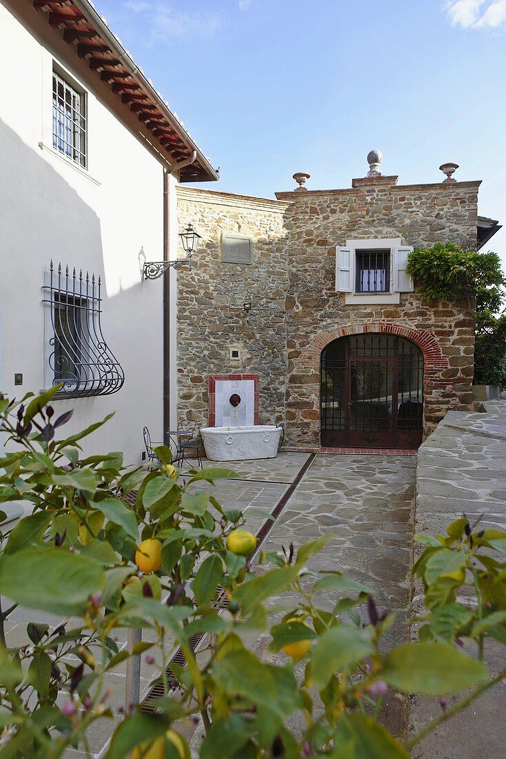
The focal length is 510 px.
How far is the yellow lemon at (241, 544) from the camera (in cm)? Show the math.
Edges: (225, 543), (256, 543)
Physical span ~ 4.8 cm
Span in pixels = 256 - 225 = 31 px
Depth = focal length * physical span / span in pixels = 510 * 4.8 / 31 = 79.0 cm
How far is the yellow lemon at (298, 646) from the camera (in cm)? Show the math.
Edges: (297, 617), (297, 659)
Physical span ~ 5.2 cm
Span in pixels = 659 - 617 = 42 px
Depth = focal length * physical span / span in pixels = 510 * 5.2 / 42 = 63.1 cm
